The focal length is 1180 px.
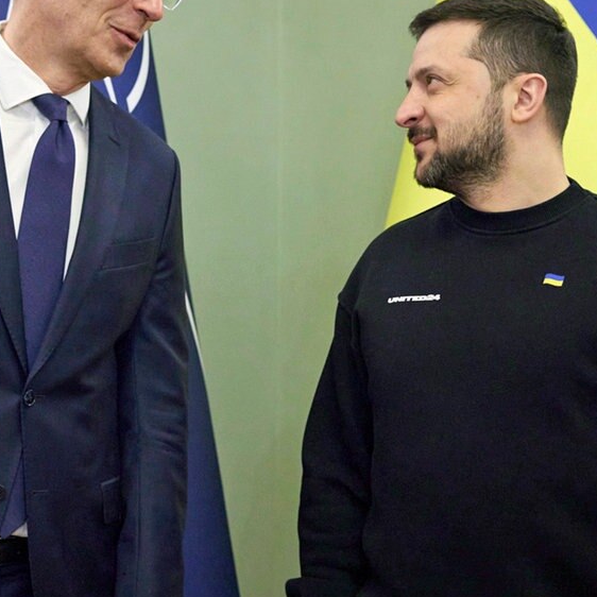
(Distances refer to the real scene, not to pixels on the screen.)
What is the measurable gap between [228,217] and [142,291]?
119cm

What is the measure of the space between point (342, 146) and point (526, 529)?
1.44m

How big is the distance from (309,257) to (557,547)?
4.67 ft

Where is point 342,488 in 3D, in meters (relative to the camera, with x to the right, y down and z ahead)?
(0.07, 0.28, 1.75)

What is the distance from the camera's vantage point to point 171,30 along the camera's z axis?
8.88 ft

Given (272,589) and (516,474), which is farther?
(272,589)

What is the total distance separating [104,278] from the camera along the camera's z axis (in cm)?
156

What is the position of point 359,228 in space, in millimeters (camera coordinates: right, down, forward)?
(144, -164, 2790)

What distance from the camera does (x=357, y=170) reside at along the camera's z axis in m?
2.79

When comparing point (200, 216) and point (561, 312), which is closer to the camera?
point (561, 312)

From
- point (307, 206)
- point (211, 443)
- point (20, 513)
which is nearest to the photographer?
point (20, 513)

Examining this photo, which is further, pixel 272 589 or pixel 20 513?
pixel 272 589

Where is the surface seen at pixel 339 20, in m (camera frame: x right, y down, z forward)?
(0.10, -0.66, 2.82)

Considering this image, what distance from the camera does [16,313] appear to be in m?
1.47

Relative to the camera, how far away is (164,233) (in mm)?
1681

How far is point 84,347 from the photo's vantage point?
153cm

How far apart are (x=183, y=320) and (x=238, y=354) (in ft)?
3.64

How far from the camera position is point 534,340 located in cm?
158

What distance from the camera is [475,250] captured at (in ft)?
5.51

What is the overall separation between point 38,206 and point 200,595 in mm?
1057

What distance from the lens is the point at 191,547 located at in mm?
2291

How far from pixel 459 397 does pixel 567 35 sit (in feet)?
1.93

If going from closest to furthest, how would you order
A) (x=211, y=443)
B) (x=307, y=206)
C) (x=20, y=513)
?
(x=20, y=513), (x=211, y=443), (x=307, y=206)
